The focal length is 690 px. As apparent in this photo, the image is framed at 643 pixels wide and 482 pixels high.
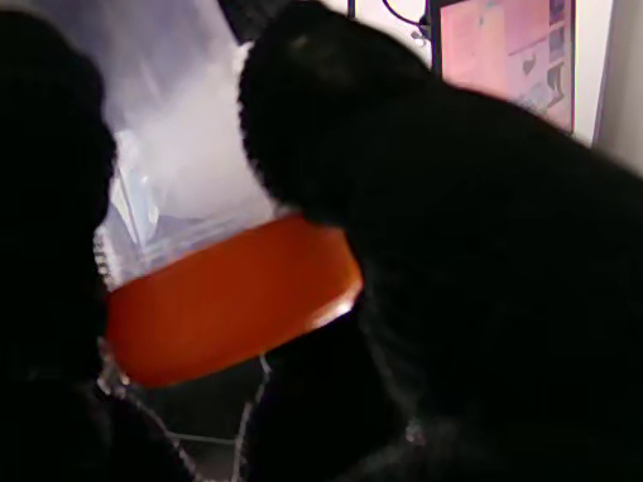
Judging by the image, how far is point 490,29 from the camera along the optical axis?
0.96 meters

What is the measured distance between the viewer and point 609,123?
3.76 meters

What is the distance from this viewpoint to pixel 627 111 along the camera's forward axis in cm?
368.0

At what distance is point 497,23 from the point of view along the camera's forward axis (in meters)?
0.97
